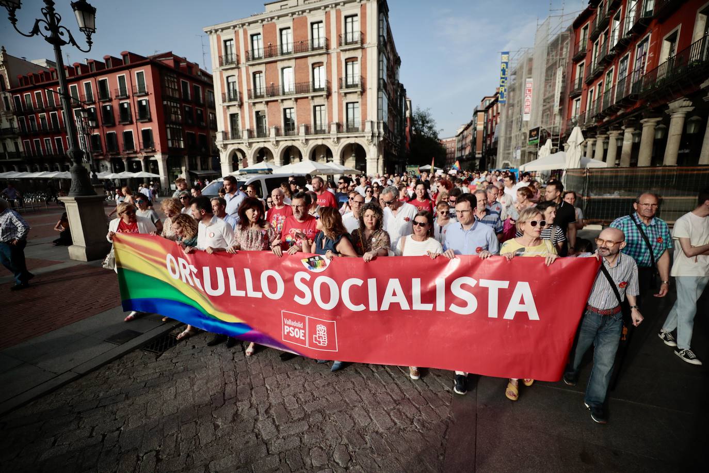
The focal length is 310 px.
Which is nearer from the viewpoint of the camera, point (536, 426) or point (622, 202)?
point (536, 426)

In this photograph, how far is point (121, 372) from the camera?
354 centimetres

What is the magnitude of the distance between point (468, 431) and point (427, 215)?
6.62ft

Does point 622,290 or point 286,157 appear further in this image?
point 286,157

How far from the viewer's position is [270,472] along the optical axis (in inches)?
90.5

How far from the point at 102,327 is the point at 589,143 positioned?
30119 mm

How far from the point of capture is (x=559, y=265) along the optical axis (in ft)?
8.88

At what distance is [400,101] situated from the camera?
49.0m

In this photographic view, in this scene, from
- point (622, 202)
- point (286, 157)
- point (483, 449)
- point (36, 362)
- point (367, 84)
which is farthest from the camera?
point (286, 157)

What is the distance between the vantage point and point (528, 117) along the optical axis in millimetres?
28516

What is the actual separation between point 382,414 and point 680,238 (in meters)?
3.67

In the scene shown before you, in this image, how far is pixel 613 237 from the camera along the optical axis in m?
2.63

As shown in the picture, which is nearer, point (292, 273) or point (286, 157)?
point (292, 273)

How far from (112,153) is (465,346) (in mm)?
46555

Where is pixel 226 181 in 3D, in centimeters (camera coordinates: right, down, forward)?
(-288, -124, 693)

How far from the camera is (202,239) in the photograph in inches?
166

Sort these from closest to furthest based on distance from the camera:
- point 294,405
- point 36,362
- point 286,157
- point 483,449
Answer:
point 483,449 → point 294,405 → point 36,362 → point 286,157

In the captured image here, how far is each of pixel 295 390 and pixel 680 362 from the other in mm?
4310

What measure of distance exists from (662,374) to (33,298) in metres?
9.36

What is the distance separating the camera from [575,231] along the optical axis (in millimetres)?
4996

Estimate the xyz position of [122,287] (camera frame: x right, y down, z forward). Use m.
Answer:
(-3.46, 0.77, 4.59)

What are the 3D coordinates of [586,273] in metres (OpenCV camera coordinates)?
(2.01, 0.32, 2.66)

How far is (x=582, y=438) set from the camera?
8.34 ft
